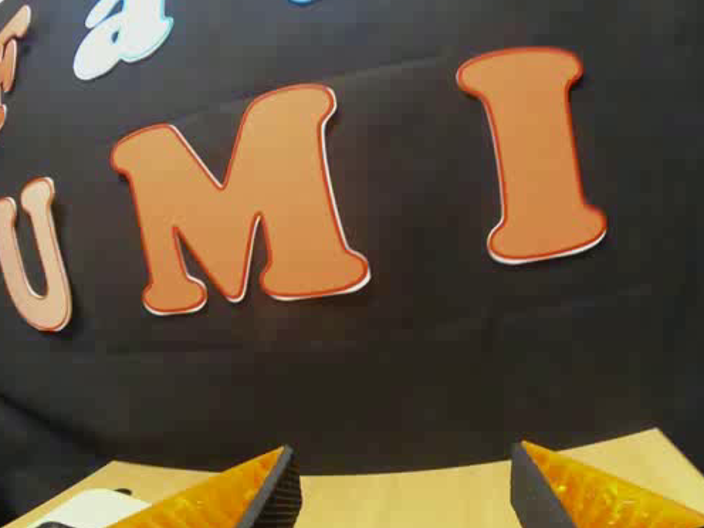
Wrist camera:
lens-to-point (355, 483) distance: 683 mm
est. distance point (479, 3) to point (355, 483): 845 mm
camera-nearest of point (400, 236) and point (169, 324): Point (400, 236)
